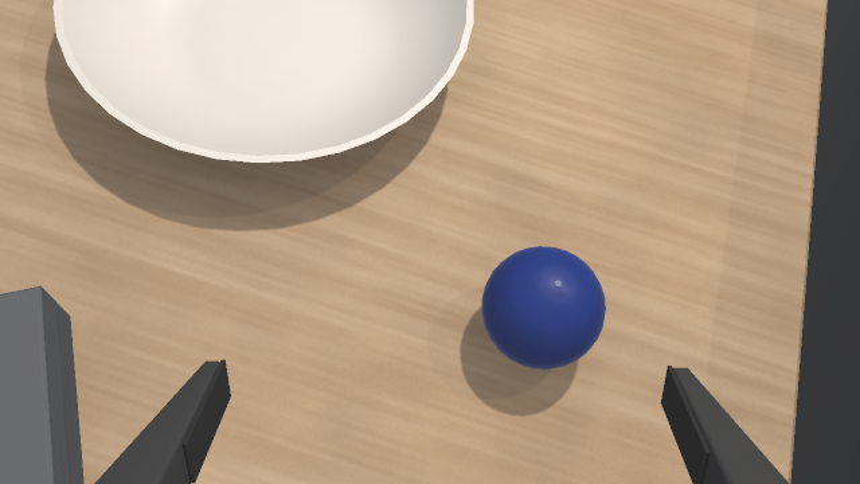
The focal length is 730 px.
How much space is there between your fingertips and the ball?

7.0 cm

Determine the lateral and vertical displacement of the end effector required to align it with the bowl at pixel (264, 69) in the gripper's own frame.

7.8 cm to the left and 3.3 cm up

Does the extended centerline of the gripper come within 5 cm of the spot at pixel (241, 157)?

No

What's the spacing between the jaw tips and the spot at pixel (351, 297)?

10.5 cm

